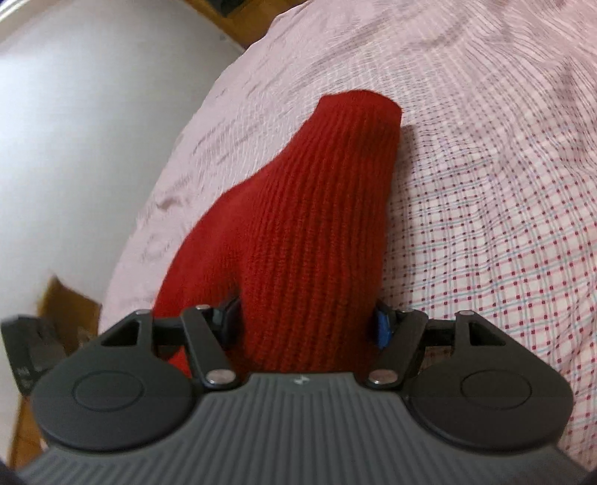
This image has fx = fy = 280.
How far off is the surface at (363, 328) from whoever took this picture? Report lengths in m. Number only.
0.106
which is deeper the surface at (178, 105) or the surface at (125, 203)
surface at (178, 105)
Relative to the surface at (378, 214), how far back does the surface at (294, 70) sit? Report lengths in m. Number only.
0.315
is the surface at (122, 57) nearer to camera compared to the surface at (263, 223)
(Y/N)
N
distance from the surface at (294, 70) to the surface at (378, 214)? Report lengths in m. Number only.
0.430
